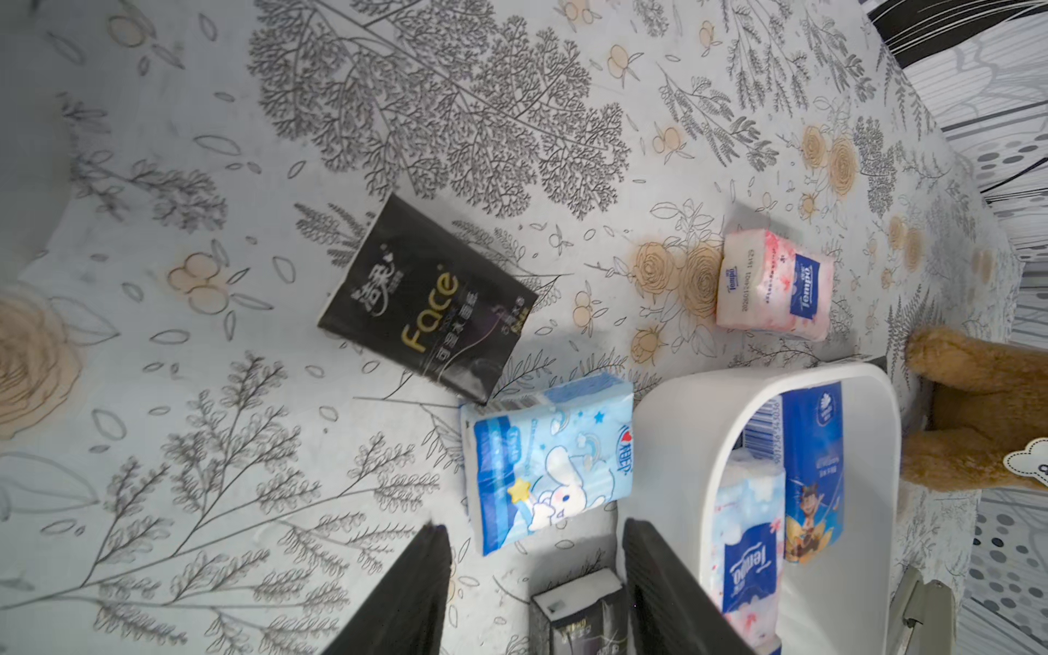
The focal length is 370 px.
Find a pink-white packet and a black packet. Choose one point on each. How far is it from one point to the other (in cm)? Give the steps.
Pink-white packet: pixel (771, 289), depth ≈ 20.2 cm
Black packet: pixel (424, 301), depth ≈ 12.2 cm
Gap across the image ≈ 16.7 cm
Depth gap = 20.2 - 12.2 = 8.0 cm
Distance = sqrt(gap across the image^2 + depth gap^2) = sqrt(16.7^2 + 8.0^2) = 18.5 cm
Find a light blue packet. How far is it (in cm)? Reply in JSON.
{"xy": [543, 459], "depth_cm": 14.3}
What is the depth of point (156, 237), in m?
0.109
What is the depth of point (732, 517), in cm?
14.7
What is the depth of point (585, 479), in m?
0.152
